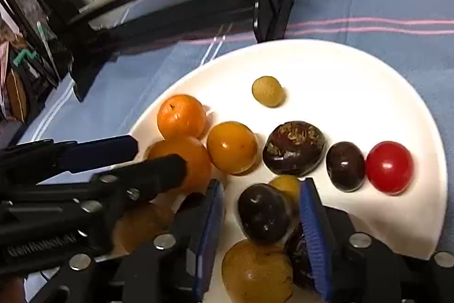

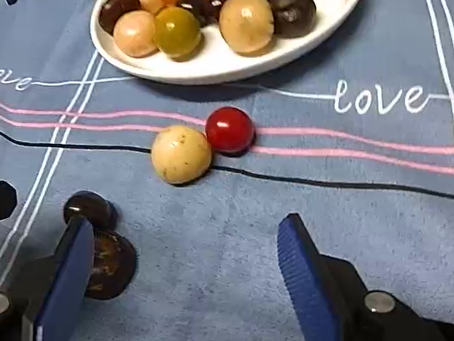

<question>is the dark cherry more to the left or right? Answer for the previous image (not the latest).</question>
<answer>Right.</answer>
